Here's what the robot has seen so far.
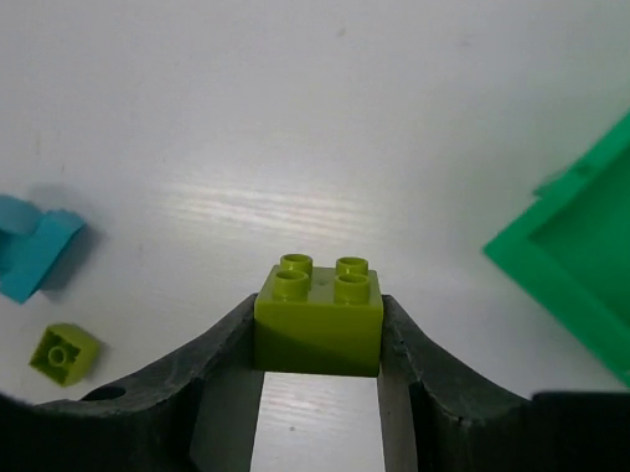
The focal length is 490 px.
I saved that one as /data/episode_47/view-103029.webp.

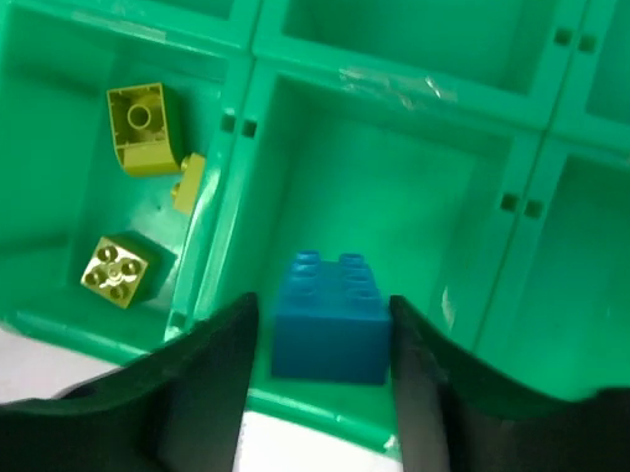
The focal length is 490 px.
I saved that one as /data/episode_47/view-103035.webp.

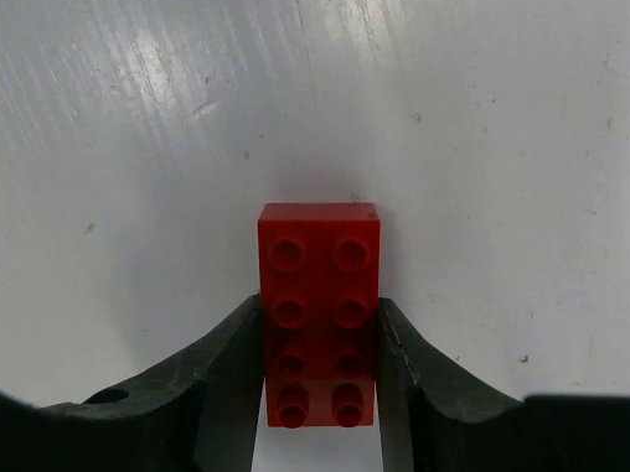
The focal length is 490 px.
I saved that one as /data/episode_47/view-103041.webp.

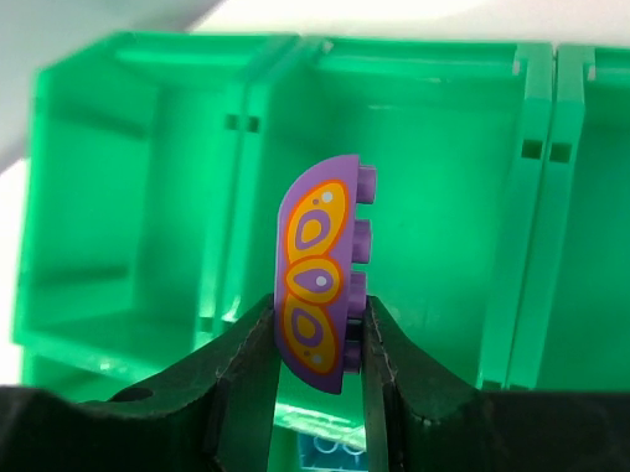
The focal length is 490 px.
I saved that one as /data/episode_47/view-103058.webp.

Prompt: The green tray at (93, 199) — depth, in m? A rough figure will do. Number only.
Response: 0.28

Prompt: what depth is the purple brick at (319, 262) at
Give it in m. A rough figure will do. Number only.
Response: 0.13

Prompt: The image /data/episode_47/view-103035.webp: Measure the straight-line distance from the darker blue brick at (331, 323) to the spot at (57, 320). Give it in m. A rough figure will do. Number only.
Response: 0.20

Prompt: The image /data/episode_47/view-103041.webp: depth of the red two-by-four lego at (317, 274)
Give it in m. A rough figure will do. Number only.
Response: 0.13

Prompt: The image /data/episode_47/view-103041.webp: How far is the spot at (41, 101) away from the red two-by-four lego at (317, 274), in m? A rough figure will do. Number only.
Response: 0.09

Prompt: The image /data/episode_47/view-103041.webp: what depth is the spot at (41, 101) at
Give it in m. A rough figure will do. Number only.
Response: 0.13

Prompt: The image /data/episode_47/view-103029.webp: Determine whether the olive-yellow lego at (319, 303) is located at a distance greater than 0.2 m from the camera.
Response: no

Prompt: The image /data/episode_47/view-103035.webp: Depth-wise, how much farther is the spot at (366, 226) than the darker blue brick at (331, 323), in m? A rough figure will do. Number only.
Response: 0.15

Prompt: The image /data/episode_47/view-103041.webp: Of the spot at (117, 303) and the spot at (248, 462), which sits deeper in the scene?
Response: spot at (117, 303)

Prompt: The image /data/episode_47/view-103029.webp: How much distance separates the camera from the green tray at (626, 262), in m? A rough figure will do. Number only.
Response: 0.29

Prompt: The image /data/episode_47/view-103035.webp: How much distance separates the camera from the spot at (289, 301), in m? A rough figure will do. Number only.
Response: 0.14

